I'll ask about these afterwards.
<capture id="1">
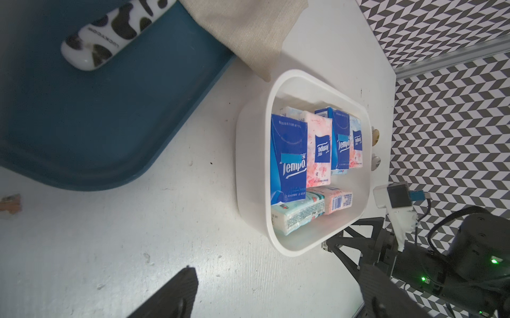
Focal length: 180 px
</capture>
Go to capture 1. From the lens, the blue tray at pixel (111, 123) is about 12.1 cm away.
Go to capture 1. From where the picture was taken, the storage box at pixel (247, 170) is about 16.8 cm away.
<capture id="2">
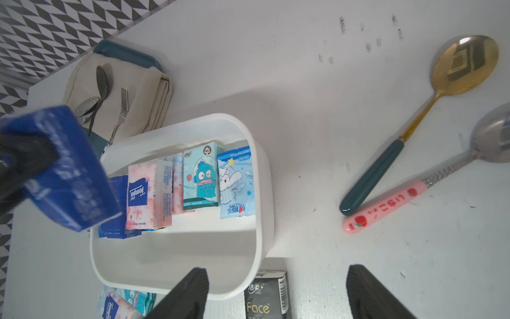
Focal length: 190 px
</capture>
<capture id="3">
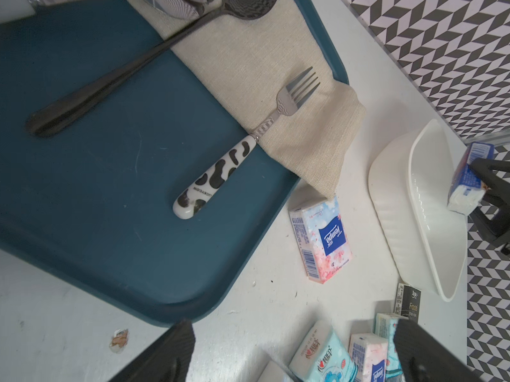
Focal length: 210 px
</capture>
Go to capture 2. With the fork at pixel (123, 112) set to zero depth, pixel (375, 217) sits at -15.9 cm.
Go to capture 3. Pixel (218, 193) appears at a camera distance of 18.2 cm.
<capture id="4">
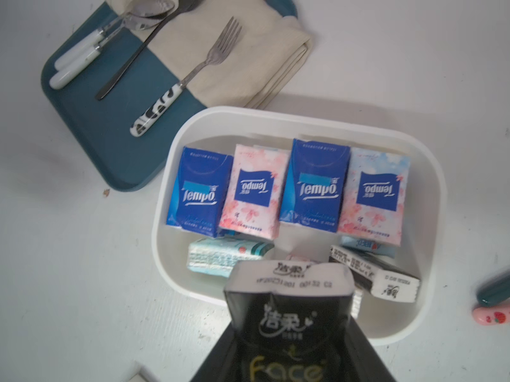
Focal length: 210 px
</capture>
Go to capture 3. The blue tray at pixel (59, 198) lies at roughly 13.6 cm from the camera.
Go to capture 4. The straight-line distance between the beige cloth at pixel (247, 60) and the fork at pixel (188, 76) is 7.7 cm.
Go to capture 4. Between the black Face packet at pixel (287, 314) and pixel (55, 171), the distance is 38.4 cm.
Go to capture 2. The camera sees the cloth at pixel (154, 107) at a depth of 31.3 cm.
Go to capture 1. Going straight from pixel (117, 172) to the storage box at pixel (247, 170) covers 9.8 cm.
